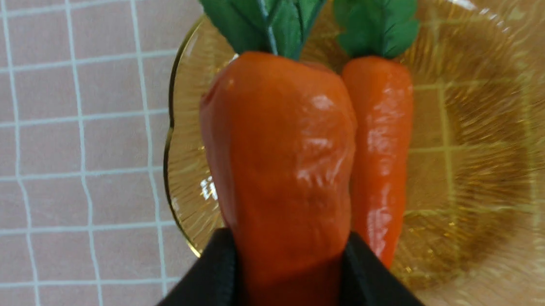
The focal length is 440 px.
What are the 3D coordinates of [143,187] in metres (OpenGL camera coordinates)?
(-0.092, -0.025, -0.314)

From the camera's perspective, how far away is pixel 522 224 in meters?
0.275

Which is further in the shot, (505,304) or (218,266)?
(505,304)

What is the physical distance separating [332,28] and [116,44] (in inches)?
6.02

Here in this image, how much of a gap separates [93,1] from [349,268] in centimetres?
29.6

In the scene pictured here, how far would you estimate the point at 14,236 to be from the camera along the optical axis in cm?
32.7

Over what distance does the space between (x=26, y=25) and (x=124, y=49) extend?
0.251 ft

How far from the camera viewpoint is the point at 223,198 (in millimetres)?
99

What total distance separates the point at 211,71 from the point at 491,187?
19.2 cm

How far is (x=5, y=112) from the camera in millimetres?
326

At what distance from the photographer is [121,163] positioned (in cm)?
31.5

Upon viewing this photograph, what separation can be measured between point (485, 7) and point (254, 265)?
0.755ft

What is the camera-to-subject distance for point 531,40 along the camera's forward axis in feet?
0.815

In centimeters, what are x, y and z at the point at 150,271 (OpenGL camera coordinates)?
(-8.7, -8.5, -31.5)

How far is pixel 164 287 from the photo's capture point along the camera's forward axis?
0.314 metres

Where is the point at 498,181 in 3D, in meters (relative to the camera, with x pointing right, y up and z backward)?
(0.144, -0.018, -0.280)

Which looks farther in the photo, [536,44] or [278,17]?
[536,44]

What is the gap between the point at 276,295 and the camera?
0.095 m

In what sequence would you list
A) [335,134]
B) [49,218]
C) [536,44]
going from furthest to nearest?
[49,218] > [536,44] > [335,134]

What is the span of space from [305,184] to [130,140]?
24.9 centimetres

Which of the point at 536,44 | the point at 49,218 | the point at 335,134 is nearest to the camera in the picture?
the point at 335,134

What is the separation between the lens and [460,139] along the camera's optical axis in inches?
11.15

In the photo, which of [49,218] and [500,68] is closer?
[500,68]
